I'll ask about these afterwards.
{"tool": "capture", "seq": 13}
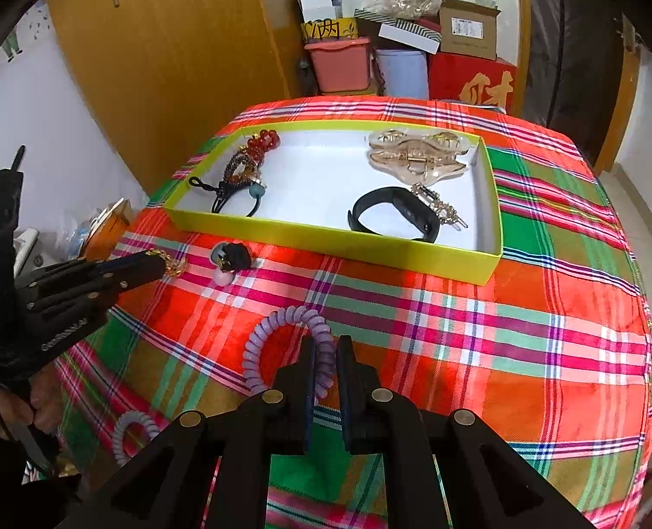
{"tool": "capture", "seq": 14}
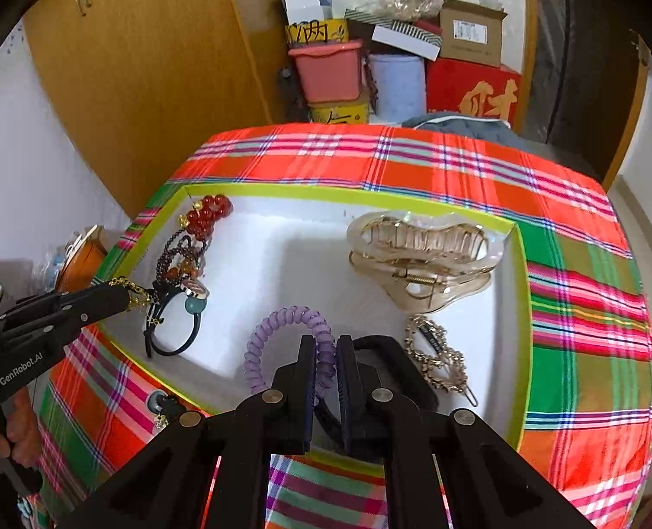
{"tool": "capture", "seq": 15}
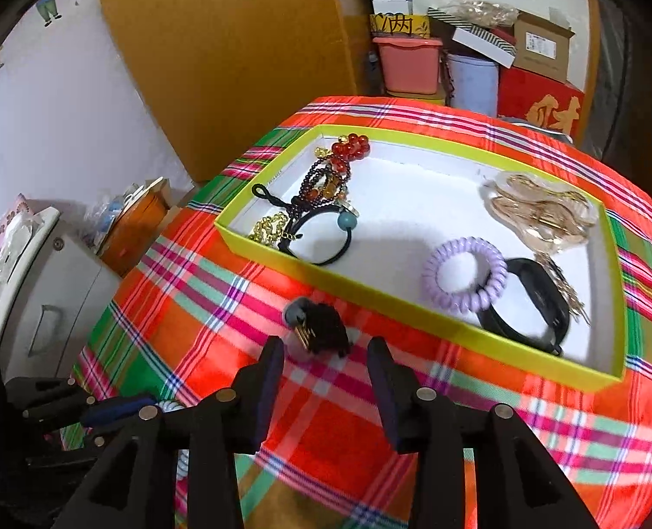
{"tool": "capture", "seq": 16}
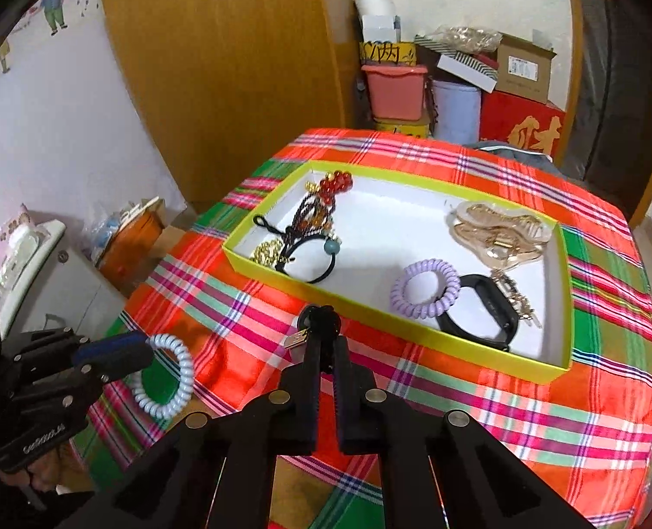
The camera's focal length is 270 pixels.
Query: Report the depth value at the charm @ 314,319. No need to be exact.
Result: 13 cm
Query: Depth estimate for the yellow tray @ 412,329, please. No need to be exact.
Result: 15 cm
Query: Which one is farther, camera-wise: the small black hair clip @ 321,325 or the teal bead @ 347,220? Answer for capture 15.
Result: the teal bead
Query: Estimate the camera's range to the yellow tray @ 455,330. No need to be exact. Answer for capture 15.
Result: 11 cm
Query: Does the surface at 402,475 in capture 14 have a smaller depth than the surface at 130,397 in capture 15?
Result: yes
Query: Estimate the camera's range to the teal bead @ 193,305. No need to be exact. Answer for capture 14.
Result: 16 cm
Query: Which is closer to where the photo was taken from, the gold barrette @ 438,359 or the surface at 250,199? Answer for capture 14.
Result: the gold barrette @ 438,359
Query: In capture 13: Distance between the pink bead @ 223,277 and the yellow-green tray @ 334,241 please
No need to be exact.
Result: 8 cm
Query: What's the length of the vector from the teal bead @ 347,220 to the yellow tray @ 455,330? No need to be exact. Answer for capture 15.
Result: 10 cm
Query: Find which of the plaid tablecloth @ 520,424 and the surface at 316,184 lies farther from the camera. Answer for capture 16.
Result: the surface at 316,184
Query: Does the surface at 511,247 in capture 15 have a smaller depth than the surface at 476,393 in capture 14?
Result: no
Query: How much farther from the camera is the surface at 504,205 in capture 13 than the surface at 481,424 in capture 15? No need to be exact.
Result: 13 cm
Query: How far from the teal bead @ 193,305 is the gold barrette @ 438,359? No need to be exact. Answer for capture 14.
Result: 16 cm
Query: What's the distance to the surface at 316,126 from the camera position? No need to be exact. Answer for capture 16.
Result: 70 cm
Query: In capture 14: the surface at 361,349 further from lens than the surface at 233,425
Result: yes
